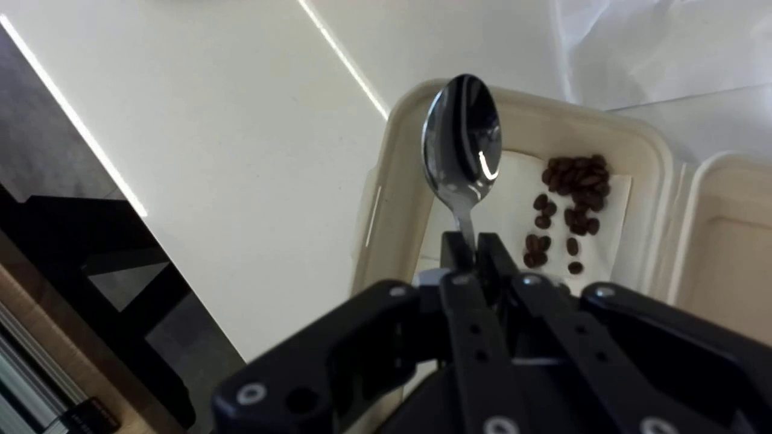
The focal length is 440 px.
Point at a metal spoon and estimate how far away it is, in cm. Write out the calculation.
Location: (462, 135)
Edge pixels: (422, 156), (499, 163)
Size in pixels = sqrt((499 - 422)^2 + (163 - 156)^2) = 77 px
Real size ≈ 3.2 cm
Depth = focal length * real size / size in pixels = 440 * 3.2 / 77 = 18.3 cm
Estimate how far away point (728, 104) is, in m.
0.270
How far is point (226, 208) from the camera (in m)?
0.291
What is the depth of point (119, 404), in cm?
39.3
